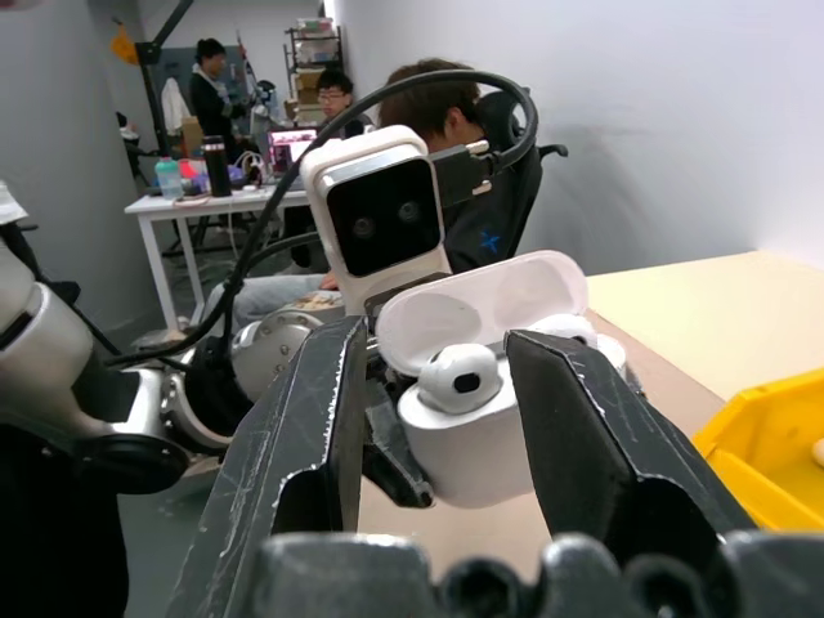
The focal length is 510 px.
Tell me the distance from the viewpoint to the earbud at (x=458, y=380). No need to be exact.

The camera is 13 centimeters from the earbud at (x=458, y=380).

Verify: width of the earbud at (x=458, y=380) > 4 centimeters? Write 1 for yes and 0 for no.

0

